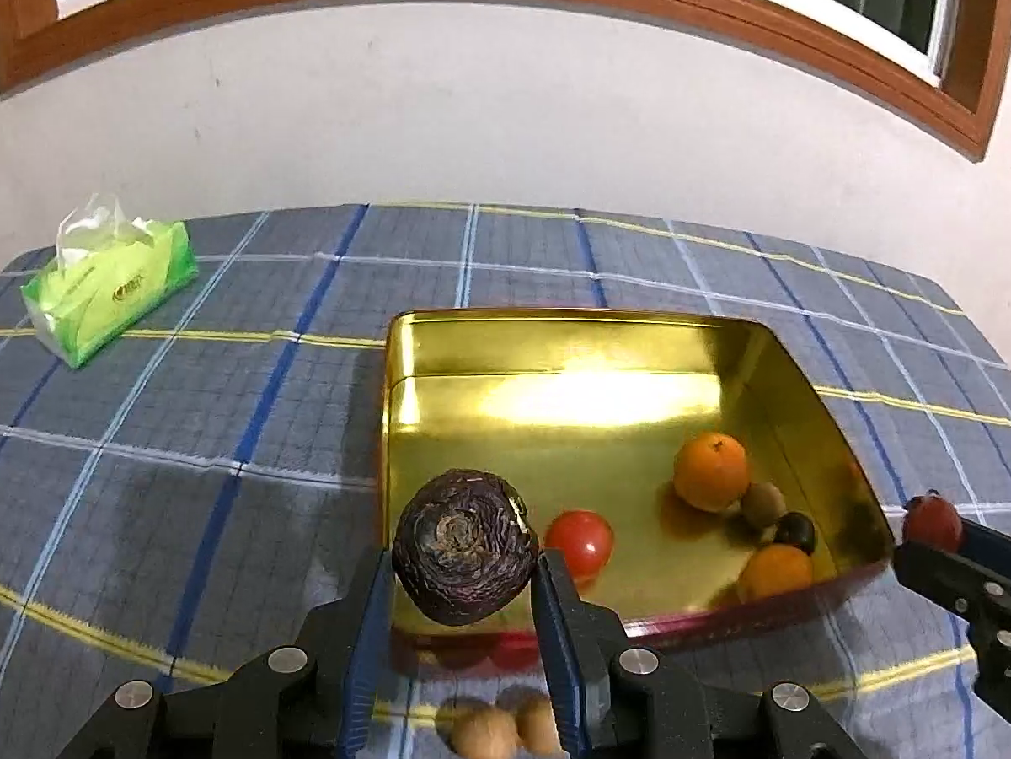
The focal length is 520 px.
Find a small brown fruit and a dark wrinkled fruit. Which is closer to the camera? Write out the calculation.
Small brown fruit: pixel (483, 736), depth ≈ 15.8 cm
Dark wrinkled fruit: pixel (464, 546), depth ≈ 11.2 cm
Depths: 11.2 < 15.8
Answer: dark wrinkled fruit
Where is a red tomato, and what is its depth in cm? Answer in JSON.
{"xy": [581, 535], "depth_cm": 20.9}
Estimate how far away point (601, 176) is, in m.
0.569
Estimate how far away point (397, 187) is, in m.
0.584
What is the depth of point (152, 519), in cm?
23.2
